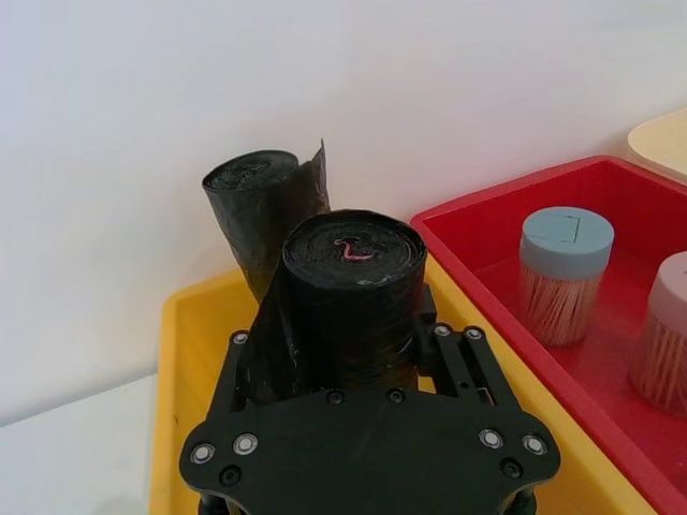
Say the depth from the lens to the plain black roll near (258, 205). 198 mm
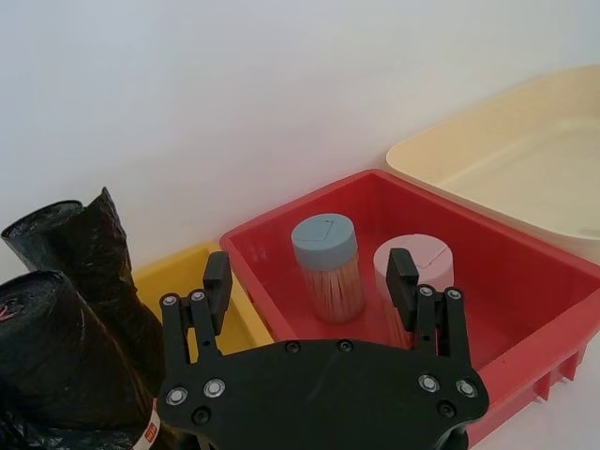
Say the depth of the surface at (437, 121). 465 mm
